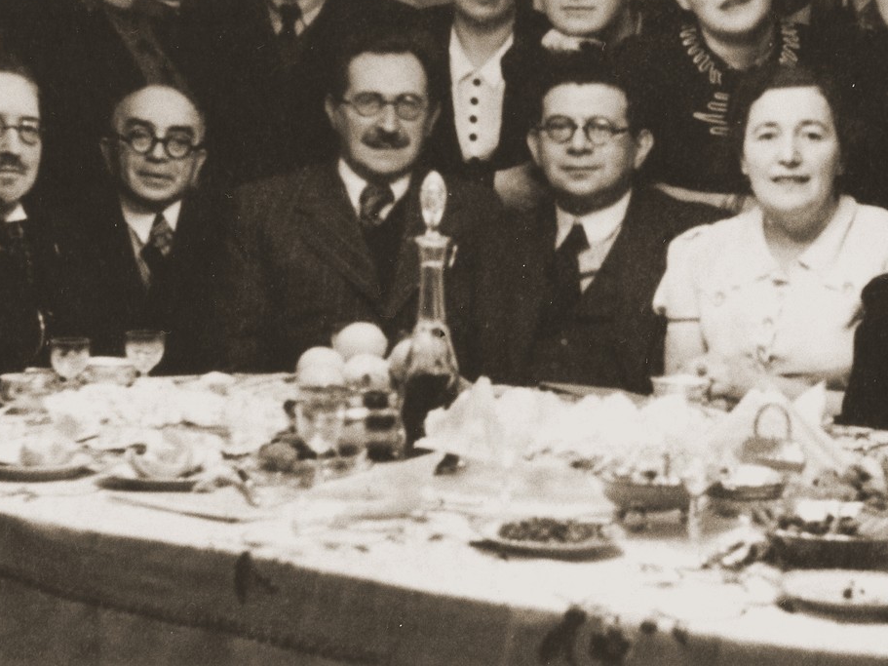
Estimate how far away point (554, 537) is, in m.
2.258
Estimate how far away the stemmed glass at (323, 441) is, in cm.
264.3
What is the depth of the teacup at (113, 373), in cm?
340.6
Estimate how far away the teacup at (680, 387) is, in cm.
293.9
